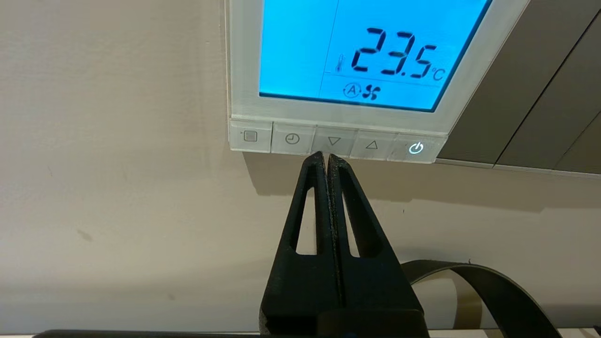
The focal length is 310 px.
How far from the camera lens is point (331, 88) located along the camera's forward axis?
0.352ft

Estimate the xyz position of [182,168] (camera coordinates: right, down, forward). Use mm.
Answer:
(-59, -3, 152)

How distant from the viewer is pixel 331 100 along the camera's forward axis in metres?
0.110

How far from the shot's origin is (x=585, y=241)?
0.218m

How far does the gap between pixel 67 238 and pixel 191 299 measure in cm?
10.3

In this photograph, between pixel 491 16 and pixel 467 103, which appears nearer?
pixel 491 16

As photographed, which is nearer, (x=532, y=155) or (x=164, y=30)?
(x=164, y=30)

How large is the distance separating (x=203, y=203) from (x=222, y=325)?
0.554 feet

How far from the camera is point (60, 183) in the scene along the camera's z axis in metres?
0.155

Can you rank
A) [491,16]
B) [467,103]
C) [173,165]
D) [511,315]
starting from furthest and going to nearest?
[511,315]
[173,165]
[467,103]
[491,16]

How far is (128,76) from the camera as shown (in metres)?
0.118

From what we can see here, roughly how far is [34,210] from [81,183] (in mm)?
40

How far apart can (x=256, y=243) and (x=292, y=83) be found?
0.407ft

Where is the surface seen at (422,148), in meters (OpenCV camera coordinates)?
(0.051, -0.011, 0.127)

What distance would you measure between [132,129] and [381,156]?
0.358 feet

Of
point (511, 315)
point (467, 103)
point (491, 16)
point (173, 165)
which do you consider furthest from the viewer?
point (511, 315)

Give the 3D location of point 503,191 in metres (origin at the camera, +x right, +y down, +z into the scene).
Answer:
(0.117, 0.010, 0.176)

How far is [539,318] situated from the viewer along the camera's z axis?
0.215 m

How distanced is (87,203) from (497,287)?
0.275 metres

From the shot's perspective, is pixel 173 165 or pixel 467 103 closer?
pixel 467 103

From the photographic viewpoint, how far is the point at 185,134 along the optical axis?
0.453 feet

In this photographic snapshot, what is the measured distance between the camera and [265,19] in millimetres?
90

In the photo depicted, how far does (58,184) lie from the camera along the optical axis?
155 millimetres
